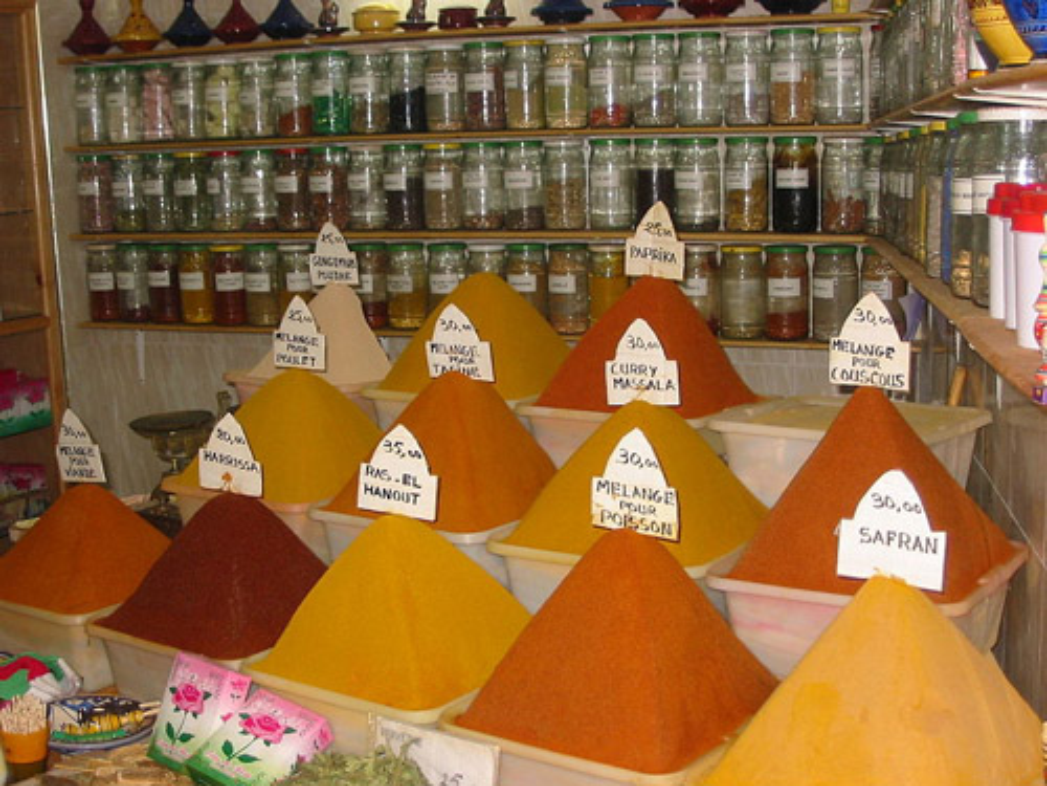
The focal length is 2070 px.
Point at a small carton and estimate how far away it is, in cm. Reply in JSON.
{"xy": [193, 707], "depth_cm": 237.4}
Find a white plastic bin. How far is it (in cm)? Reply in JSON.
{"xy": [809, 420], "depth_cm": 263.5}
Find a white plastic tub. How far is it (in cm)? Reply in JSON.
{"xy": [813, 613], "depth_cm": 226.2}
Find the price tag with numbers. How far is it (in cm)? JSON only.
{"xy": [893, 535], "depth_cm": 213.6}
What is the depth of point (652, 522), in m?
2.353
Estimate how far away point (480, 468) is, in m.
2.712
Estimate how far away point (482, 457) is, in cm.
272.6
